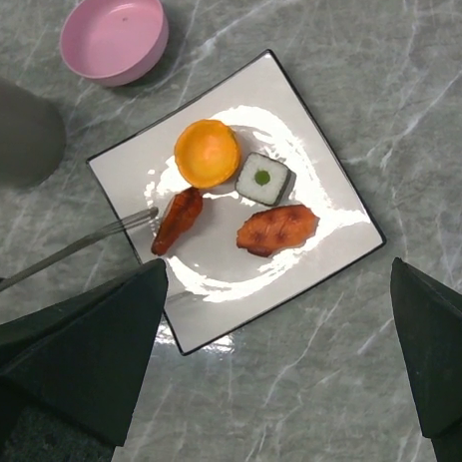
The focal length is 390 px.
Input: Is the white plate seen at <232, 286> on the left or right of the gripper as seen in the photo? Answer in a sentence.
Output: It's left for the white plate seen at <232, 286>.
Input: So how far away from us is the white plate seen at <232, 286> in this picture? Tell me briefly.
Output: Roughly 36.9 centimetres from the viewpoint.
